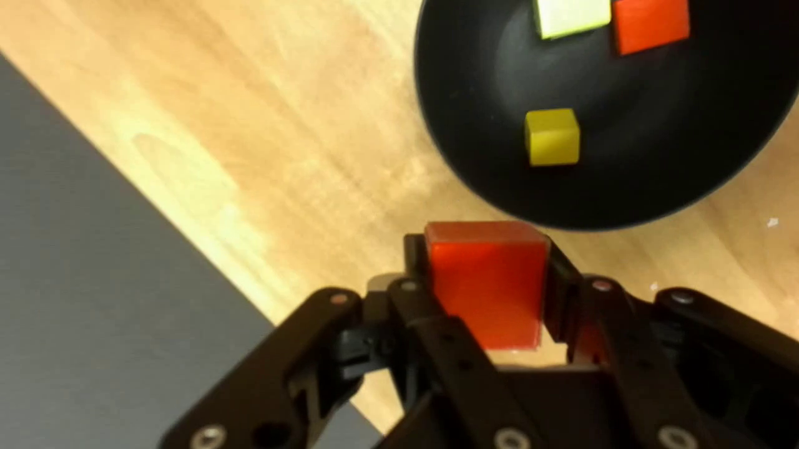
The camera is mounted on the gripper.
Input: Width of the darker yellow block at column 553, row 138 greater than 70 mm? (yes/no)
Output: no
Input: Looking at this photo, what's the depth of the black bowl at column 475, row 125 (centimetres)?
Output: 27 cm
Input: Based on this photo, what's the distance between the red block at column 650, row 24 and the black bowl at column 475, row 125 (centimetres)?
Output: 10 cm
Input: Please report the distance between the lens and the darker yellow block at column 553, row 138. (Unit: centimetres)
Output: 27 cm
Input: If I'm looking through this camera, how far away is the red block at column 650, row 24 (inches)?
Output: 9 in
